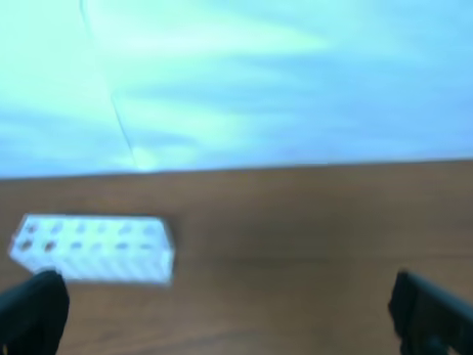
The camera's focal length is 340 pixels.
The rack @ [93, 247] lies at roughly 15.6 in from the camera.
